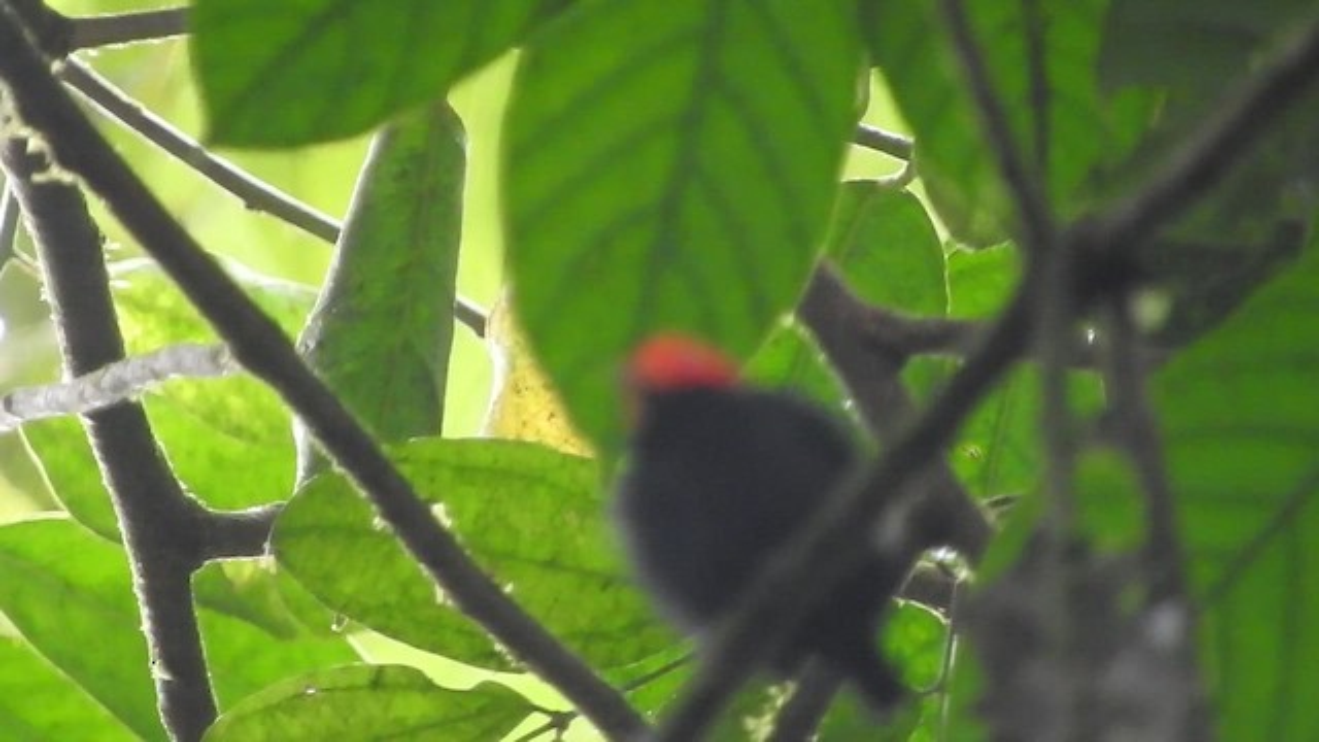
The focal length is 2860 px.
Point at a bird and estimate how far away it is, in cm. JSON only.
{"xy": [740, 506], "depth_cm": 52.9}
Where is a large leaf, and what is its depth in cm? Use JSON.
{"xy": [499, 530], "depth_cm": 66.1}
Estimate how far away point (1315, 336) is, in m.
0.495
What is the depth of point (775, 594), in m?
0.373
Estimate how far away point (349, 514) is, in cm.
64.5
